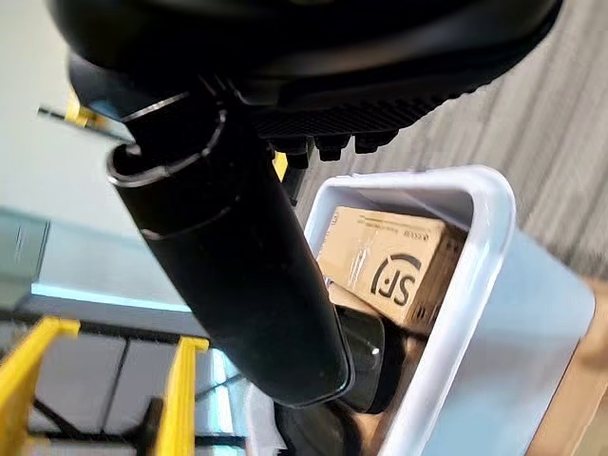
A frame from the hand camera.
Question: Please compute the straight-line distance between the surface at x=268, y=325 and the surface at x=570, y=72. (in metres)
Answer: ~0.971 m

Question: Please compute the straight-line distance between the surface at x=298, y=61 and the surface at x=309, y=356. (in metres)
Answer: ~0.070 m

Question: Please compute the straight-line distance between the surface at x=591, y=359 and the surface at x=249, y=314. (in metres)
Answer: ~0.498 m

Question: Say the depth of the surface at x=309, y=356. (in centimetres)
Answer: ~7.9 cm

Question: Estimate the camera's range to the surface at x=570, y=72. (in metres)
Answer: ~0.670 m

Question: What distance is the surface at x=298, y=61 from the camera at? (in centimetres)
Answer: ~4.9 cm

